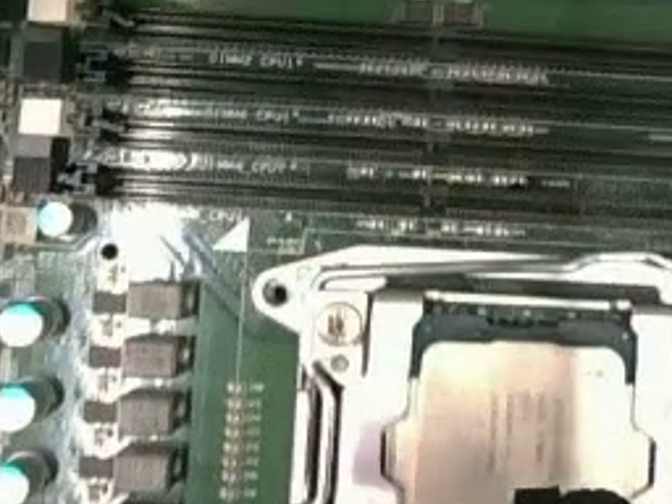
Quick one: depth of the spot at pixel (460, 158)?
20.1 centimeters.
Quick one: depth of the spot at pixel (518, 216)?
20.0 centimeters.
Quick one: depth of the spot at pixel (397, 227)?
20.2 centimeters.
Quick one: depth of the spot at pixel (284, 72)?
20.2 centimeters.
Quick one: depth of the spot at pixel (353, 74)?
20.1 centimeters.
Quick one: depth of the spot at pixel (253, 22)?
20.2 centimeters.
